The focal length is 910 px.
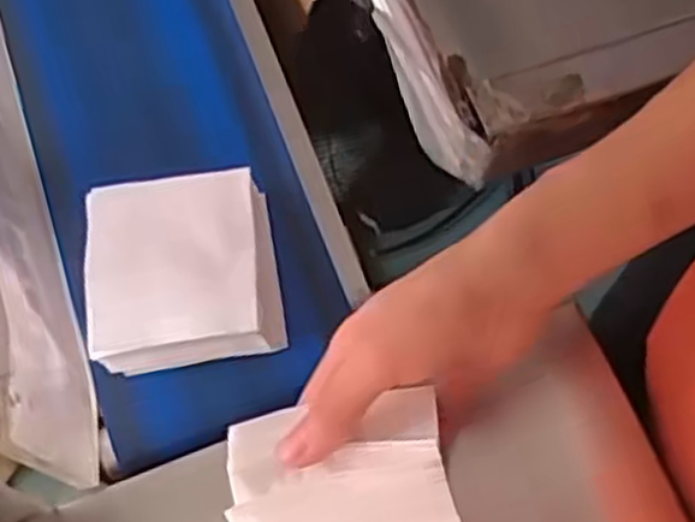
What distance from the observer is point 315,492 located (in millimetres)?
390

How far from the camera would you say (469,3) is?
1.06 metres

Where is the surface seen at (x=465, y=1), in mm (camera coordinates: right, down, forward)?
(139, -302, 1061)

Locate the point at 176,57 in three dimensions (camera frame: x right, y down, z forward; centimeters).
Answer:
(-18.4, -22.1, 101.1)

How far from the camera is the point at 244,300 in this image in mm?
488

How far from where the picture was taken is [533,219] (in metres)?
0.40

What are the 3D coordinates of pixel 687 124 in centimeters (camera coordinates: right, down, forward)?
(15.2, -6.1, 39.8)

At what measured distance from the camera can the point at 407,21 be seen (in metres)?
0.50

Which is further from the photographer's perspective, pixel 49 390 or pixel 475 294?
pixel 49 390

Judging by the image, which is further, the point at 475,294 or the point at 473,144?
the point at 473,144

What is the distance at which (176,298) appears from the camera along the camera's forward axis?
49.2 cm

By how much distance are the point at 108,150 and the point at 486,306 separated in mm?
732

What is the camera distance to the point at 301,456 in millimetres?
393

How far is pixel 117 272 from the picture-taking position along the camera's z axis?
497 millimetres

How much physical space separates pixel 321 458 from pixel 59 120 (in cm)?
70.1

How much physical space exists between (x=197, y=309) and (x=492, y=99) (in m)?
0.19

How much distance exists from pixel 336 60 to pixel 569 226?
2.525 feet

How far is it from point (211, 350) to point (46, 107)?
57.6 cm

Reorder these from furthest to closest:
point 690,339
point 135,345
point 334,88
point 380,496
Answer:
point 334,88, point 135,345, point 690,339, point 380,496

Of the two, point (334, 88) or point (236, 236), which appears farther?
point (334, 88)

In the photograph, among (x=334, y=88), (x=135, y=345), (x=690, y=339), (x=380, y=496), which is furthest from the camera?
(x=334, y=88)

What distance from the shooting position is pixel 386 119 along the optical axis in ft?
3.85

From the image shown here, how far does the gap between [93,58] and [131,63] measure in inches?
1.61
